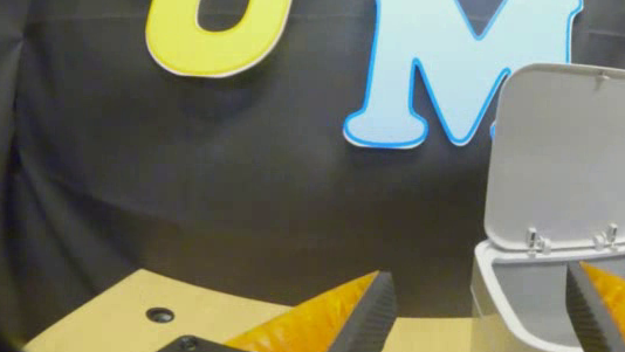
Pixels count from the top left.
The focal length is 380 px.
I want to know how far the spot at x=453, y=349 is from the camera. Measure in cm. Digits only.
54.8

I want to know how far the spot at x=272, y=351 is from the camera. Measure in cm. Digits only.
10.2

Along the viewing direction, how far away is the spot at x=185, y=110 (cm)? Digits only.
64.8

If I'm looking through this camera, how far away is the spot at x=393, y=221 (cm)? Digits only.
61.4

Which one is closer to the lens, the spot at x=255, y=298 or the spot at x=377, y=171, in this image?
spot at x=377, y=171

